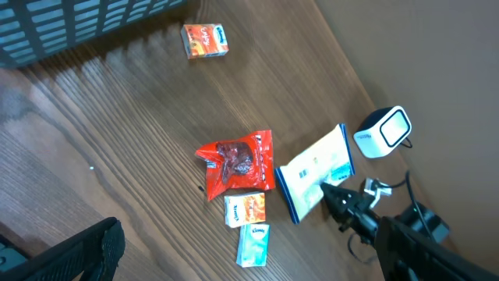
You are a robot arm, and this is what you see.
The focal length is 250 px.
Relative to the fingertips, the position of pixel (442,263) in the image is lower.
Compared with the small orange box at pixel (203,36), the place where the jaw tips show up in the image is lower.
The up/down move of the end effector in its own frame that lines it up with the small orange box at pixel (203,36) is 4.3 cm up.
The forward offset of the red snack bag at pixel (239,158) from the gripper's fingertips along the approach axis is 29.9 cm.
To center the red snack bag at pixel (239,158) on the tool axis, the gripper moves 1.7 cm left and 14.2 cm down.
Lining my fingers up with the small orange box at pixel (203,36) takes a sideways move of 8.0 cm left.
